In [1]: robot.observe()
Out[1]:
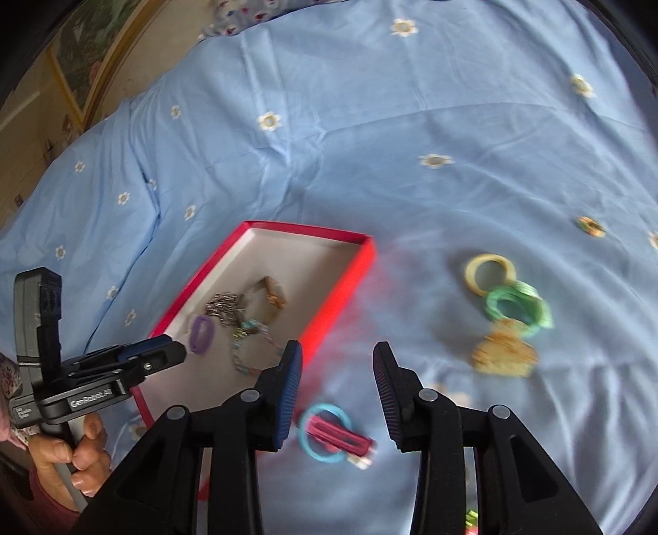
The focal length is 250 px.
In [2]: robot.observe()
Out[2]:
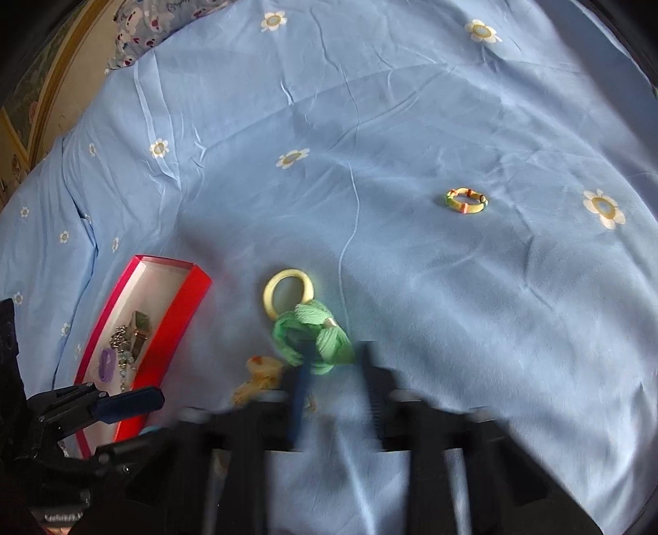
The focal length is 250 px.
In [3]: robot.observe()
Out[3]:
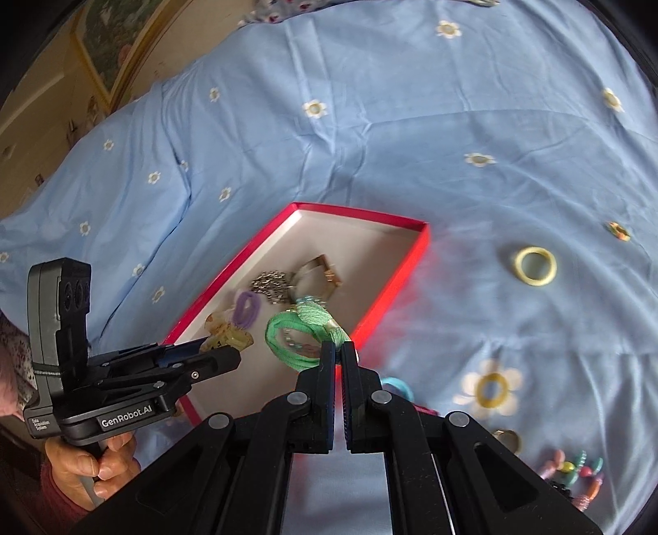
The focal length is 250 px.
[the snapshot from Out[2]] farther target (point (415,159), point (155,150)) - Point (155,150).
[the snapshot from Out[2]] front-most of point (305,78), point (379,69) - Point (379,69).
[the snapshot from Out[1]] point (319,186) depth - 36 centimetres.
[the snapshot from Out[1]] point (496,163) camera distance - 25 centimetres.
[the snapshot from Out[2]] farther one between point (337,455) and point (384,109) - Point (384,109).
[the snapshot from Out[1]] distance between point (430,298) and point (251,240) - 27 centimetres.
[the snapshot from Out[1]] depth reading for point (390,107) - 35 centimetres.
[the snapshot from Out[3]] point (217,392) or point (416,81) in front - Point (217,392).
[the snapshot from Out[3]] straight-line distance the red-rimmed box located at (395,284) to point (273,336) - 12 centimetres.
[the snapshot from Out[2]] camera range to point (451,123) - 21 centimetres.
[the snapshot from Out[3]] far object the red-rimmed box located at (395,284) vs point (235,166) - Point (235,166).
